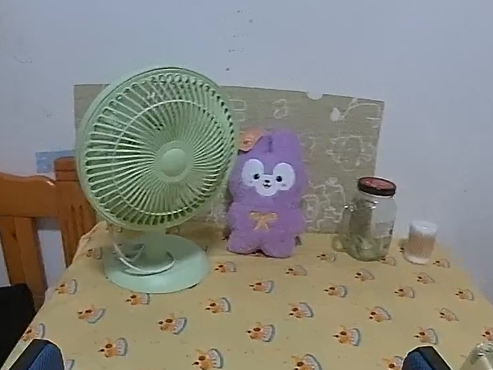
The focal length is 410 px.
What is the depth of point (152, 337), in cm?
50.0
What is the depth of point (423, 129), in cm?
73.6
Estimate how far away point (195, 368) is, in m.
0.45
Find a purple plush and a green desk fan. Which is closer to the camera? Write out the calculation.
Purple plush: at (267, 180), depth ≈ 69.5 cm
Green desk fan: at (157, 138), depth ≈ 47.1 cm
Comparison: 47.1 < 69.5
Closer to the camera: green desk fan
